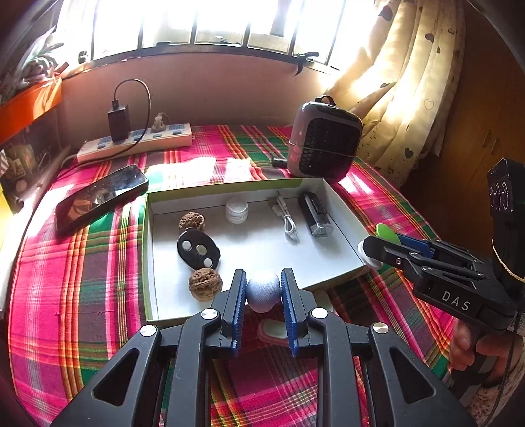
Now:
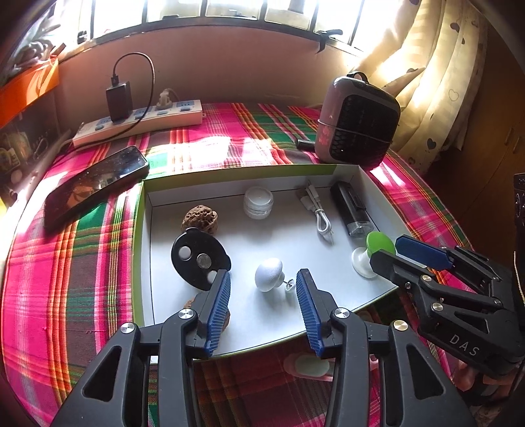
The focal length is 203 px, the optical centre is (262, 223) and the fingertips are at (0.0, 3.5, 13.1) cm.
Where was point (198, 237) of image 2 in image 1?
[196, 234]
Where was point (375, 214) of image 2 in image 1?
[337, 217]
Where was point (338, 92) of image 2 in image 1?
[305, 116]
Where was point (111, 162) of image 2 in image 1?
[115, 177]
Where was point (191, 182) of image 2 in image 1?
[185, 195]
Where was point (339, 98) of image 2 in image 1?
[305, 121]
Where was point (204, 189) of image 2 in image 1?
[194, 201]
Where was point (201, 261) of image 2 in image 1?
[199, 250]
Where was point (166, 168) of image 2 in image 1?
[162, 184]
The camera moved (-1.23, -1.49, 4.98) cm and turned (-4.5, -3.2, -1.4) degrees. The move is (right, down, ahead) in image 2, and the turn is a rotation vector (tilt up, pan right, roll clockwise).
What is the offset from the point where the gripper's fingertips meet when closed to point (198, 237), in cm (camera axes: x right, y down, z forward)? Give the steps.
Match in image 1: (196, 234)
Lens distortion: small
With the camera's turn undone = (196, 234) rotated by (4.5, 3.2, 1.4) degrees = (208, 217)
Shift in y = 217 - 237 = -20 px
Pixels from centre = 217 - 223 = -6 px
Depth = (focal length * move down - pixels from centre * move ahead) / shift = (203 * (-1.49) - (-6) * 4.98) / (-20) = (-302.47 - (-29.88)) / (-20) = -272.59 / (-20) = 13.6 cm
Right of the camera = (x - centre x) * depth / focal length = (198 - 262) * 13.6 / 203 = -4.3 cm
Down from the camera = (y - centre y) * depth / focal length = (237 - 223) * 13.6 / 203 = 0.9 cm
Offset = (right, down, depth) - fingertips = (-4.3, 0.9, 13.6) - (0.0, 3.5, 13.1) = (-4.3, -2.6, 0.5) cm
Between the fingers? no
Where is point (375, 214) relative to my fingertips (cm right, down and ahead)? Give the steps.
Match in image 1: (337, 217)
Lens distortion: too large to triangulate
Estimated depth ≈ 20.8 cm
Right of the camera ≈ 13.0 cm
Down from the camera ≈ -1.0 cm
Offset = (right, down, depth) - fingertips = (13.0, -1.0, 20.8) - (0.0, 3.5, 13.1) = (13.0, -4.5, 7.7) cm
Between the fingers? no
